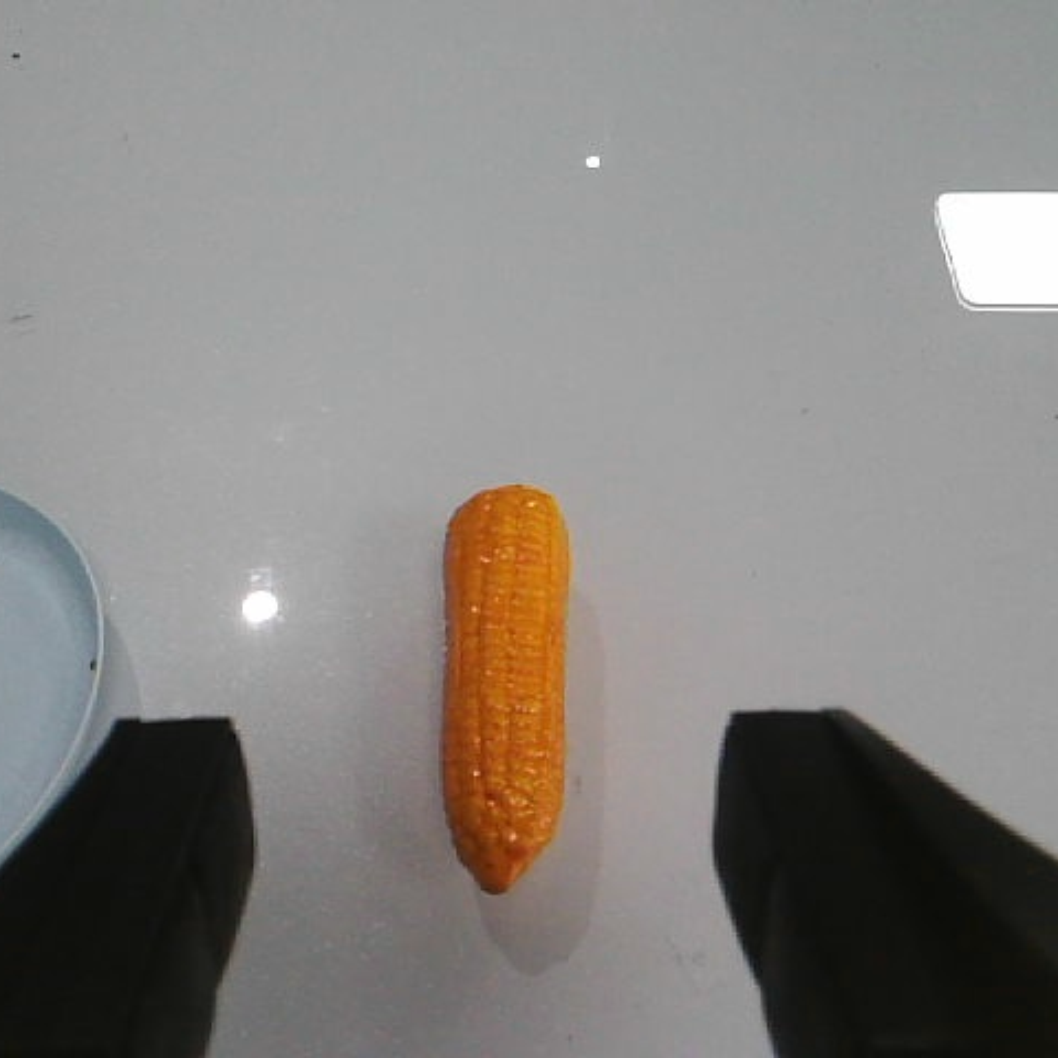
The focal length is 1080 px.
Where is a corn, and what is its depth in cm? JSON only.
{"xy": [510, 552], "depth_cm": 35.9}
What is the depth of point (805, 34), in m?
0.60
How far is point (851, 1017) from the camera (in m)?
0.08
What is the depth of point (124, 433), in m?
0.46
